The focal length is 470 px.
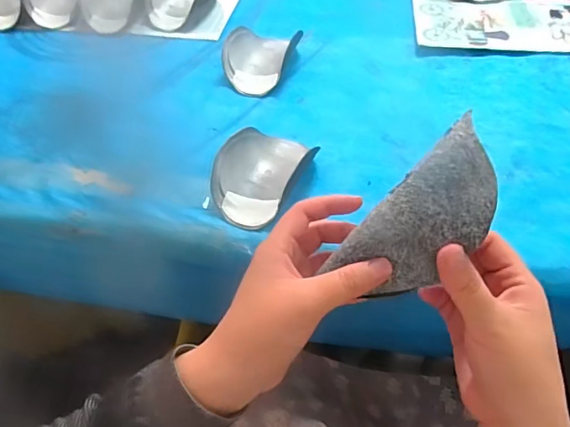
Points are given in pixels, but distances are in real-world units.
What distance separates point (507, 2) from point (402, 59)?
220 millimetres

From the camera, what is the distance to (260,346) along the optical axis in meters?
0.290

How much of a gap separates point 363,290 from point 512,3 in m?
0.679

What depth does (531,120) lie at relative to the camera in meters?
0.593

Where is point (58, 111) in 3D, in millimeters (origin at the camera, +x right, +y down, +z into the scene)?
(-340, -153, 707)

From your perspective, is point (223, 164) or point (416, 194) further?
point (223, 164)

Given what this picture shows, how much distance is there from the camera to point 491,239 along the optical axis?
0.320m

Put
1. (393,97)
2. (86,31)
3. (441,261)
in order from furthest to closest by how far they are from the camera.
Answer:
(86,31)
(393,97)
(441,261)

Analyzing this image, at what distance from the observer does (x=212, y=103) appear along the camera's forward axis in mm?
683

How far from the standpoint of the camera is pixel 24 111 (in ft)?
2.318

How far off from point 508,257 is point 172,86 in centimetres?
56.3

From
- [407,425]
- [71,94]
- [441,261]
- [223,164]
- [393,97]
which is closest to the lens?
[441,261]

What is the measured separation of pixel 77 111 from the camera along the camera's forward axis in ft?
2.324

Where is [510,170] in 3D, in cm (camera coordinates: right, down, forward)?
(25.4, -4.8, 53.8)

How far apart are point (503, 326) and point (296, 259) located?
13.6 centimetres

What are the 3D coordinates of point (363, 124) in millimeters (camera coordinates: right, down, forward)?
(103, -116, 620)

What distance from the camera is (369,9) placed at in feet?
2.647

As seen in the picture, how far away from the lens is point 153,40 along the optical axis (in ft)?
2.657

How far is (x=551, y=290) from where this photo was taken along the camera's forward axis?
0.455 m

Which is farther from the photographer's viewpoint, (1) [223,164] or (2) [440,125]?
(2) [440,125]

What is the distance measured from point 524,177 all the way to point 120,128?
0.527 metres

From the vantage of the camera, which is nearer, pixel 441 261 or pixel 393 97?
pixel 441 261

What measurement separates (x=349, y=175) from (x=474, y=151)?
291 millimetres
